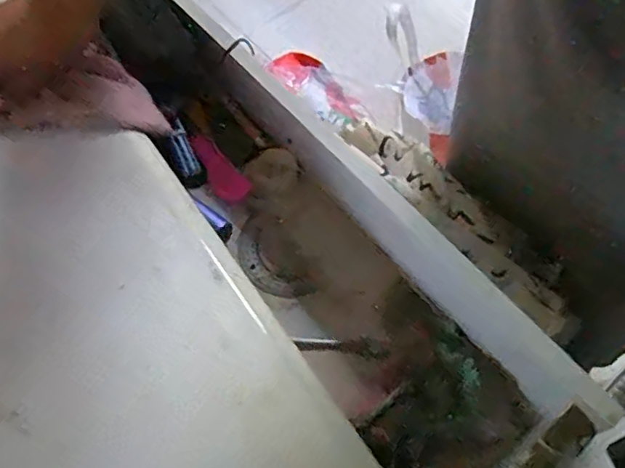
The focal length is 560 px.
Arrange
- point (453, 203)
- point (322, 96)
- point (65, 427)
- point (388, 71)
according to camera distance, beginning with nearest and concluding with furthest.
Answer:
point (65, 427), point (453, 203), point (322, 96), point (388, 71)

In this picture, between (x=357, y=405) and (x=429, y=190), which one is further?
(x=429, y=190)

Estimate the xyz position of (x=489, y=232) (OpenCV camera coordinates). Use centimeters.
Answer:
(21.8, -0.2, 69.2)

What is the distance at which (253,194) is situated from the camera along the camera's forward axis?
1.732 feet

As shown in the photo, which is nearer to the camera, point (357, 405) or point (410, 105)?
point (357, 405)

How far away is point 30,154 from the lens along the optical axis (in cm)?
43.5

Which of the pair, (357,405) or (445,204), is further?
(445,204)

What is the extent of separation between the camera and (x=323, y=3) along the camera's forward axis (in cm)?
157.4

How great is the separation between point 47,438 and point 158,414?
64 millimetres

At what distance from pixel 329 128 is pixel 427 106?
0.242m

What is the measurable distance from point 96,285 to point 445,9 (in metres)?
1.506

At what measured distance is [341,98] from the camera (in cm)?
108.7

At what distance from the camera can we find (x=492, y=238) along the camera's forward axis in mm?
687

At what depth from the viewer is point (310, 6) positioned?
5.138 ft

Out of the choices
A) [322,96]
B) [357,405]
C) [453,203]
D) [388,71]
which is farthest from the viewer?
[388,71]

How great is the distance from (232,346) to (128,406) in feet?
0.242

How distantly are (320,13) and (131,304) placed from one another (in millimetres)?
1371

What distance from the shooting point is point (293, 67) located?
1.099m

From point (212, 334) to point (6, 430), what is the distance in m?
0.132

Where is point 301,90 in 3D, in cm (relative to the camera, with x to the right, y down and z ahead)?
(-2.0, -27.8, 108.6)

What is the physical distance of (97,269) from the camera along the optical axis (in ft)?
1.298

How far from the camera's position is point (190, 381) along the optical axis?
361 millimetres

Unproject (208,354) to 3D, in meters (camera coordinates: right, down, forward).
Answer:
(-0.068, 0.080, 0.370)
